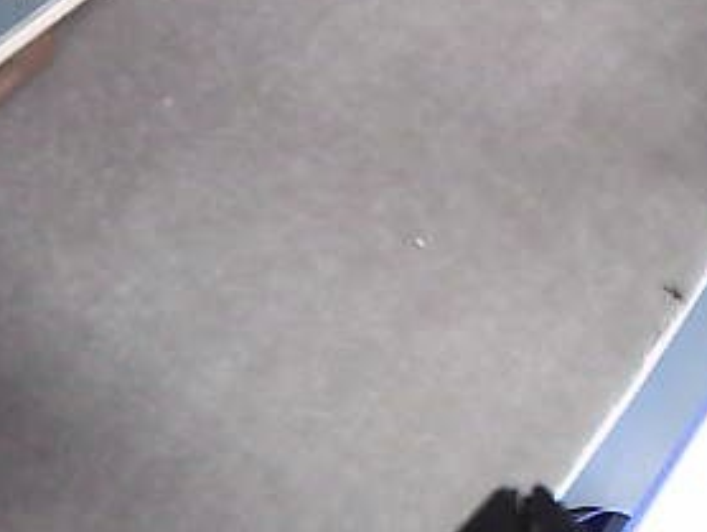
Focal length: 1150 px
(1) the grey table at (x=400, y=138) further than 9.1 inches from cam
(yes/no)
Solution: Yes.
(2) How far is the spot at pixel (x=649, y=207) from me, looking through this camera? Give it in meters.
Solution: 0.441 meters from the camera.
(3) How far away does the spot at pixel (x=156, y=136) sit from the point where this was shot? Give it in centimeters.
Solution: Estimated at 42.5 centimeters.
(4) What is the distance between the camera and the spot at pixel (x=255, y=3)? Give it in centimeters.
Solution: That's 45.4 centimeters.
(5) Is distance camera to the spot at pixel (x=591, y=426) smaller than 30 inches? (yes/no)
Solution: Yes.
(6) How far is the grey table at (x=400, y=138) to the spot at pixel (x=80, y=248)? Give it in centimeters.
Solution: It's about 12.1 centimeters.
